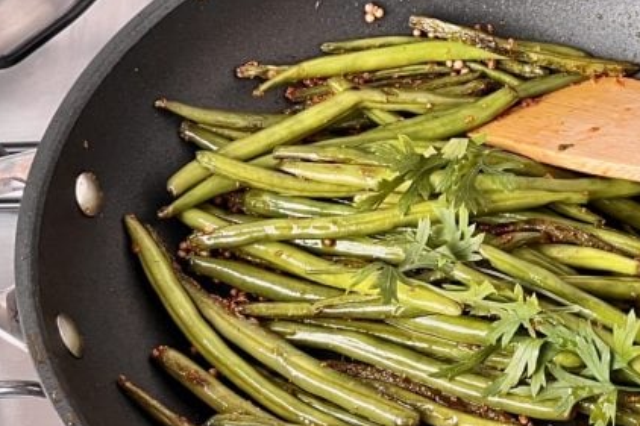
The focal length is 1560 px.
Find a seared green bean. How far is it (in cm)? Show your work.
Pixel: (366, 222)
Edges: (193, 243), (581, 194)
Size in pixels = √((581 - 193)² + (243 - 194)²) = 391 px
Physical size ≈ 11.8 cm
Depth = focal length × physical size / size in pixels = 1560 × 11.8 / 391 = 47.1 cm
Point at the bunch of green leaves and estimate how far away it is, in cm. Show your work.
Pixel: (555, 340)
Edges: (473, 308), (624, 387)
Size in pixels = √((624 - 473)² + (387 - 308)²) = 170 px
Physical size ≈ 4.9 cm
Depth = focal length × physical size / size in pixels = 1560 × 4.9 / 170 = 45.0 cm
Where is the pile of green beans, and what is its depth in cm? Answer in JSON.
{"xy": [436, 320], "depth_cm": 46.1}
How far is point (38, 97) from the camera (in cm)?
51.6
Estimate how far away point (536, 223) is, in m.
0.476
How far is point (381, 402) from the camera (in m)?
0.452
